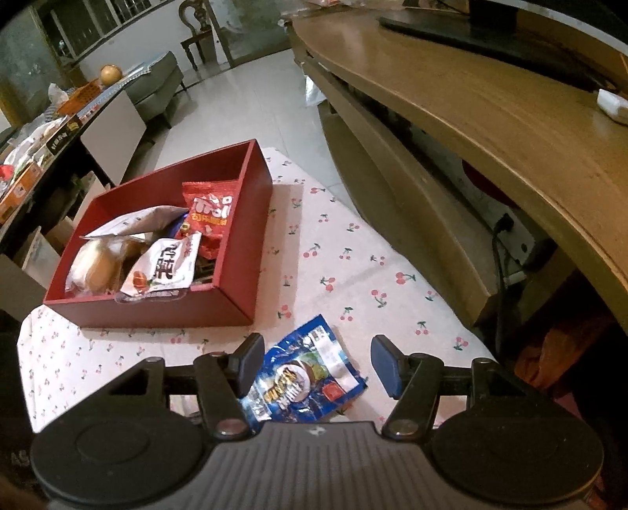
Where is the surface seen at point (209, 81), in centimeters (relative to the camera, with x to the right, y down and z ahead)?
(-81.9, -147.1, 178.9)

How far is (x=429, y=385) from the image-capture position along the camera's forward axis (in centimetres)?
7.4

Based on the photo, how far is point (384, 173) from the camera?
317 millimetres

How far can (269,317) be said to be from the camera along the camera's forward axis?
9.73 inches

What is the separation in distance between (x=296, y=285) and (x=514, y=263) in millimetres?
188

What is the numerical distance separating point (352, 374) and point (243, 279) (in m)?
0.113

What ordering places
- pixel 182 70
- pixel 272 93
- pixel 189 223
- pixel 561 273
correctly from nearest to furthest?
pixel 561 273 < pixel 189 223 < pixel 272 93 < pixel 182 70

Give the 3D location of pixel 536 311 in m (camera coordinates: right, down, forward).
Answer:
(0.177, 0.031, 0.186)

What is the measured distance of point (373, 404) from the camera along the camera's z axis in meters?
0.191

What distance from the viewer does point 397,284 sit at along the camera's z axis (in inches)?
9.39

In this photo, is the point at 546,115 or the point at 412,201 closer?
the point at 546,115

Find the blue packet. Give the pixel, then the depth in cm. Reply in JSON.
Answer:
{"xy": [306, 376], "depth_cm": 19.9}

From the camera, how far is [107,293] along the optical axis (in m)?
0.267

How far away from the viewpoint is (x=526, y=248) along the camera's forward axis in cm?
18.4

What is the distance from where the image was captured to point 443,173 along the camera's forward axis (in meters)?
0.244

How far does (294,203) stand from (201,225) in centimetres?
11.0

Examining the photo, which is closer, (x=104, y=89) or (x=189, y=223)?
(x=189, y=223)

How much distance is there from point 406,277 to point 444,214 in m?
0.063
